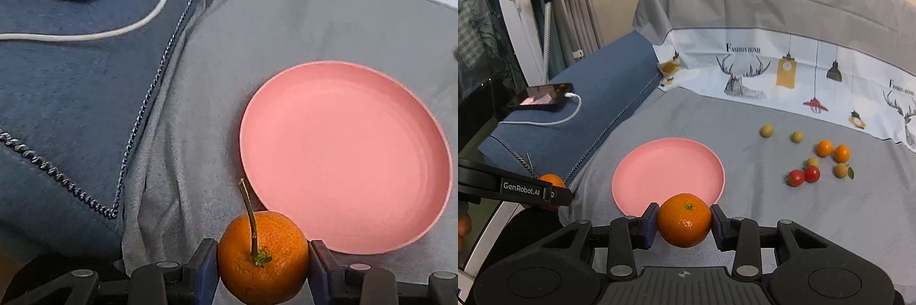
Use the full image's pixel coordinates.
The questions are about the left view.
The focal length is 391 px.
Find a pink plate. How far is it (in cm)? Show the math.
Pixel: (346, 156)
Edge pixels: (257, 90), (437, 221)
Span in pixels = √((437 - 257)² + (221 - 90)²) = 223 px
True span ≈ 20.1 cm
Depth = focal length × true span / span in pixels = 391 × 20.1 / 223 = 35.2 cm
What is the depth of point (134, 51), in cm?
27.9
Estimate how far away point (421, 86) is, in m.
0.429
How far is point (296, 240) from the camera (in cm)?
13.3
